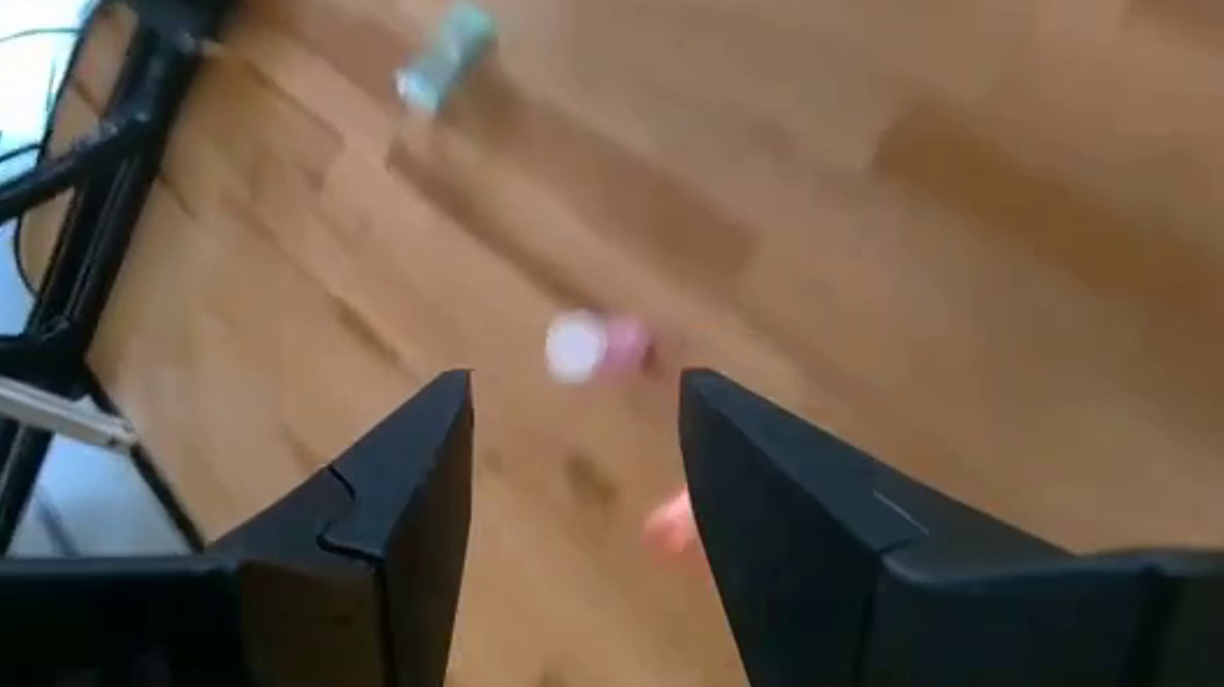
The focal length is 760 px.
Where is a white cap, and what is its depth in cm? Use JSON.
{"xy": [577, 330], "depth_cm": 32.2}
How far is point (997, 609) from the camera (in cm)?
4.8
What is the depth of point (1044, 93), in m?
0.284
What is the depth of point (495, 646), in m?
0.410
